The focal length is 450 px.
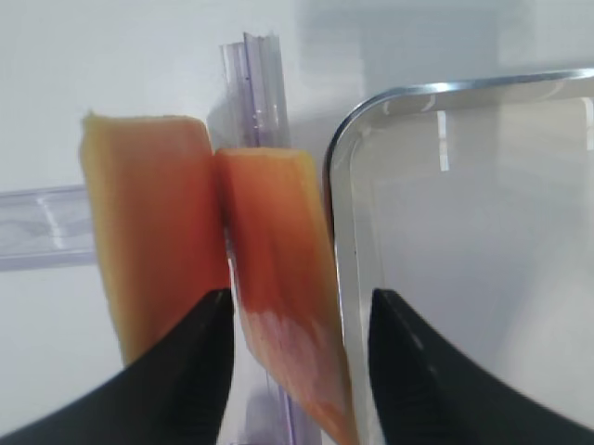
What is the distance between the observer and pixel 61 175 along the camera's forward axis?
19.6 cm

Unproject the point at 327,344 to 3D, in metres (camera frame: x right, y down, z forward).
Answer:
(0.007, 0.036, 0.117)

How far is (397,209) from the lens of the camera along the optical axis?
7.58 inches

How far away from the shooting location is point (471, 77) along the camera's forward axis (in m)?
0.175

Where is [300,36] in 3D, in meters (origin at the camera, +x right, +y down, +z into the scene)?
(0.001, -0.064, 0.176)

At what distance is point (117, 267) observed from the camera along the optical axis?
98 mm

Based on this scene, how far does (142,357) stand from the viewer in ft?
0.274

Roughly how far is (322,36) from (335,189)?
0.196ft

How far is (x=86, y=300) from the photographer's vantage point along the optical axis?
0.691 ft

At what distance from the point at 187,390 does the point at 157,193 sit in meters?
0.054

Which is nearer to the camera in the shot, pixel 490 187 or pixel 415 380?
pixel 415 380

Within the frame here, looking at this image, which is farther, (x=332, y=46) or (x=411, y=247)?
(x=411, y=247)

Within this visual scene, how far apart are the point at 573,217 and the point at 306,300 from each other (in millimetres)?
132

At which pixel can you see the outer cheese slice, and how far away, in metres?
(149, 251), 0.109 metres

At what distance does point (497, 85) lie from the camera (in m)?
0.158

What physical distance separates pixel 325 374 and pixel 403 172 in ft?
0.314

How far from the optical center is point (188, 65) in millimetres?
181

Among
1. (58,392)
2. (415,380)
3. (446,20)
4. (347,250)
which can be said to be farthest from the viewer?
(58,392)
